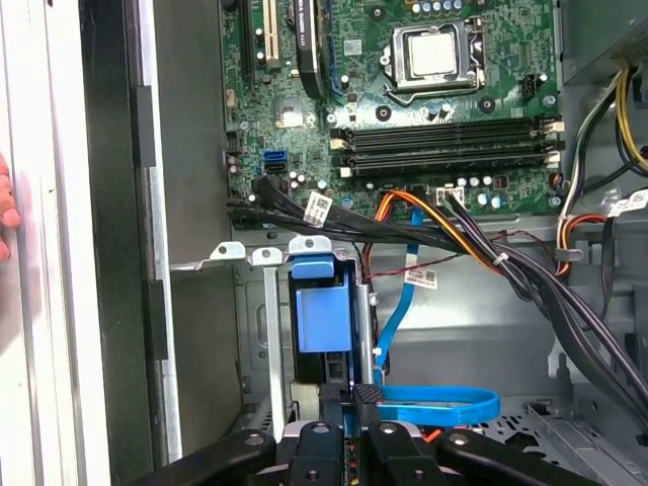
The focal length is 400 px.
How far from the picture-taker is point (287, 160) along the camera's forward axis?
30.5 cm

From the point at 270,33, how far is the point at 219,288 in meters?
0.189

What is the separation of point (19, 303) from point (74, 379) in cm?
8.3

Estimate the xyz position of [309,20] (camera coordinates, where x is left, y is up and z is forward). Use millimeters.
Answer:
(8, 133, 232)

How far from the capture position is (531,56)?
289mm

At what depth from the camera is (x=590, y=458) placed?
233 mm

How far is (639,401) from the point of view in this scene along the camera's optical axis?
18.2 cm

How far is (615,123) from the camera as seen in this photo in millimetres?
266

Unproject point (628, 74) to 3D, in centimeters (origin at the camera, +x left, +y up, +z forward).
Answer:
(-20.8, 11.9, 26.9)

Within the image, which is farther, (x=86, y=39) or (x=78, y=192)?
(x=78, y=192)

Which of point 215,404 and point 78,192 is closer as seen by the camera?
point 215,404

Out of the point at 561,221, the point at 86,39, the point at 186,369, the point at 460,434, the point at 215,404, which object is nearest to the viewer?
the point at 460,434

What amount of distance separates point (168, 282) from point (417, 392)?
0.378 ft

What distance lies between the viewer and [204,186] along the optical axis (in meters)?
0.248

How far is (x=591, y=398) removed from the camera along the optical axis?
0.891 feet

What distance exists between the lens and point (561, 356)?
249mm

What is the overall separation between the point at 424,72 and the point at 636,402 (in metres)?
0.237

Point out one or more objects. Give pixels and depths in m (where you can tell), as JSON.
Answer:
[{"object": "disk", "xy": [322, 317], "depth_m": 0.164}, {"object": "blue ribbon cable", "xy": [435, 406]}]
